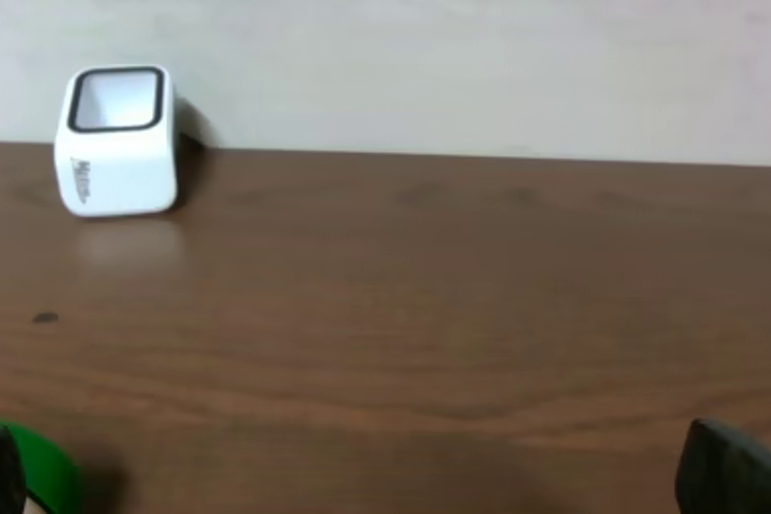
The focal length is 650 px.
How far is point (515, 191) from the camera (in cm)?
54.5
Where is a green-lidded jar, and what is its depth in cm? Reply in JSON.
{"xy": [51, 474], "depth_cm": 23.8}
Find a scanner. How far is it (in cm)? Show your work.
Position in the image: (121, 137)
Edges: (54, 143), (176, 139)
Apparent size = √((176 - 54)² + (143 - 139)²) = 122 px
Actual size ≈ 8.9 cm
Distance from the camera = focal length · actual size / apparent size = 650 · 8.9 / 122 = 47.4 cm
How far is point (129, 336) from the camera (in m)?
0.39
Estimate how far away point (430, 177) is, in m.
0.57
